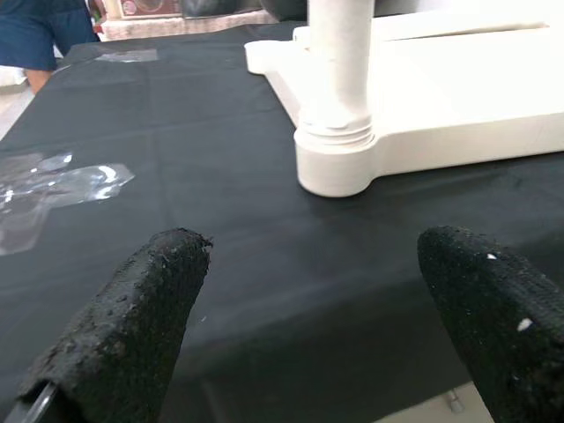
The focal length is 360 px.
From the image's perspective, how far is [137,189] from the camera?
0.267 metres

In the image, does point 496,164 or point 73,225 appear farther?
point 496,164

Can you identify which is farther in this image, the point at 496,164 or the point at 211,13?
the point at 211,13

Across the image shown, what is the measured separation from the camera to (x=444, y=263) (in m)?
0.088

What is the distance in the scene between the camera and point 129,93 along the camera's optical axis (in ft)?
1.503

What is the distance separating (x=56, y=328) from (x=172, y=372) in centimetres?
12.4

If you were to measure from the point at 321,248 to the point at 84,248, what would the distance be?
0.467ft

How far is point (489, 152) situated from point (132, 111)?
1.188 ft

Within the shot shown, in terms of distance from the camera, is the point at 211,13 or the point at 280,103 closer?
the point at 280,103

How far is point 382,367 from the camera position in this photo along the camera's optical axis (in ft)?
0.622

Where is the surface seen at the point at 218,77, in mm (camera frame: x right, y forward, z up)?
(-95, 498, 191)

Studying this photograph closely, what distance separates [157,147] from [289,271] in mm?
200

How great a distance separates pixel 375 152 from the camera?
0.236m

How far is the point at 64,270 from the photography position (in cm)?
19.9

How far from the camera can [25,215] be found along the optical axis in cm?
24.3

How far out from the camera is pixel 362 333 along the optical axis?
176 millimetres

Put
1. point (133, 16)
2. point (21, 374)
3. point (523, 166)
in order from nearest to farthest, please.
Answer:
point (21, 374) < point (523, 166) < point (133, 16)

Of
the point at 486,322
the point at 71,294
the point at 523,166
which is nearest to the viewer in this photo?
the point at 486,322

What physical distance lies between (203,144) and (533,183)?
0.264 m

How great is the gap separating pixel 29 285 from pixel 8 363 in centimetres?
4.8

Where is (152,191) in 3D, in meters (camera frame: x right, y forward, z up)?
(-0.099, 0.263, 0.016)

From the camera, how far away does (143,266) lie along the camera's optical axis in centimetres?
7.3

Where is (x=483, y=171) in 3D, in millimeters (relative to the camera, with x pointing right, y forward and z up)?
(148, 265, 32)
